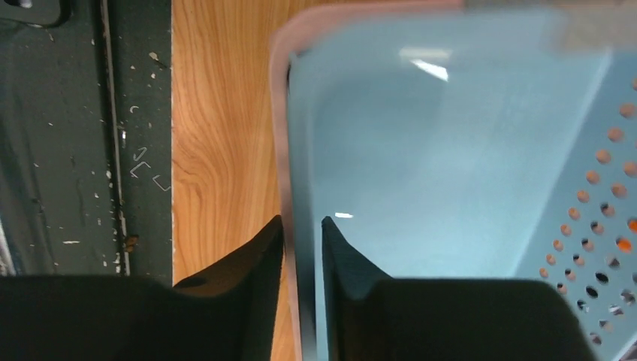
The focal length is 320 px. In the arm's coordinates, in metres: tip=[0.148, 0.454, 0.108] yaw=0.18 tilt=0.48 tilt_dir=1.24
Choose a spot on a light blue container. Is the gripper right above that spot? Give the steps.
Light blue container: pixel (451, 150)
Where the gripper would land: (277, 155)
Offset right in the image ≈ 0.114 m
Offset up in the image ≈ 0.004 m
Image right, in the arm's axes = (cos(yaw), sin(yaw)) = (cos(0.18), sin(0.18)) = (0.984, 0.179)
Image up, in the arm's axes = (-sin(yaw), cos(yaw)) = (-0.179, 0.984)
Move = offset right * image right + offset up * image up = 0.114 * (0.984, 0.179) + 0.004 * (-0.179, 0.984) = (0.111, 0.024) m
Goal = tip + move = (0.148, 0.454) + (0.111, 0.024) = (0.259, 0.478) m
Length of the move = sqrt(0.111^2 + 0.024^2) = 0.114 m
Lined up (within 0.02 m)? 0.114 >= 0.02, so no
